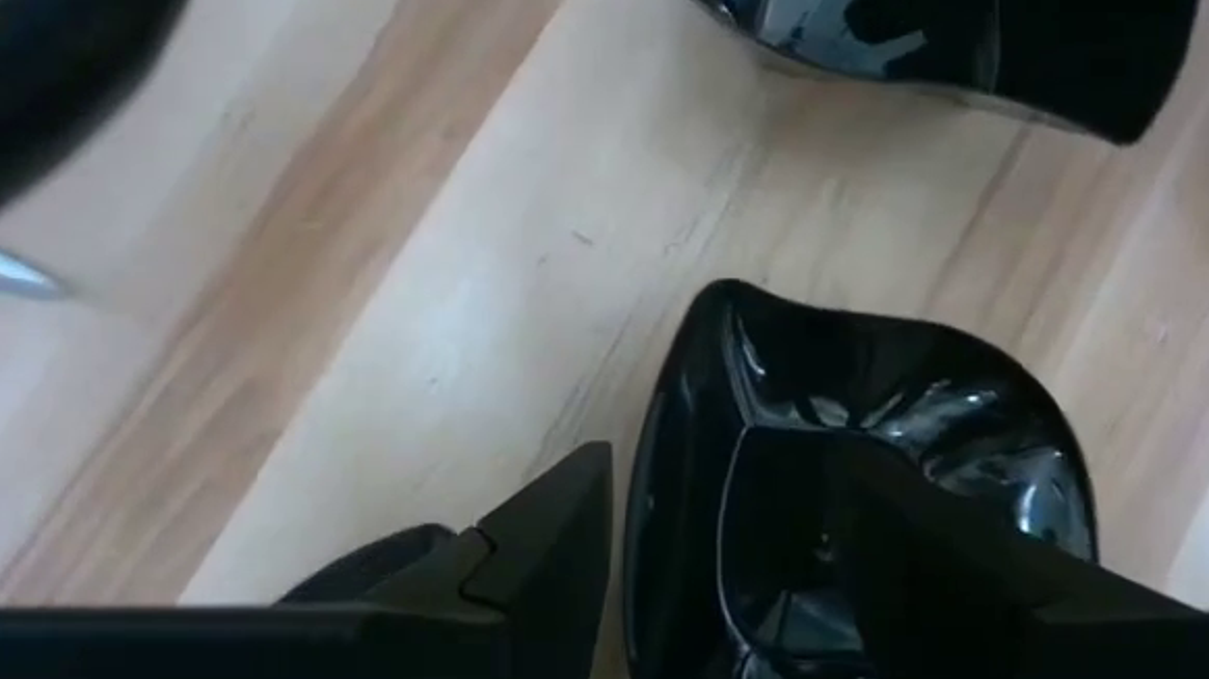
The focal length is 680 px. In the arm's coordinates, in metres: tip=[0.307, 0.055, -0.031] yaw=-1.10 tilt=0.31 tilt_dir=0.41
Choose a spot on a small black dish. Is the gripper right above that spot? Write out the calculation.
Small black dish: pixel (742, 636)
Going straight down, the gripper lands at: (720, 470)
Gap right in the picture ~ 0.003 m
Gap up in the picture ~ -0.026 m
Picture right, in the arm's axes = (cos(yaw), sin(yaw)) = (cos(-1.10), sin(-1.10)) = (0.454, -0.891)
Picture up, in the arm's axes = (-sin(yaw), cos(yaw)) = (0.891, 0.454)
Move = gap right * picture right + gap up * picture up = 0.003 * (0.454, -0.891) + (-0.026) * (0.891, 0.454) = (-0.022, -0.014) m
Target = tip + move = (0.307, 0.055) + (-0.022, -0.014) = (0.285, 0.041) m
Length of the move = sqrt((-0.022)**2 + (-0.014)**2) = 0.026 m
Lined up (within 0.02 m)? 0.026 >= 0.02, so no
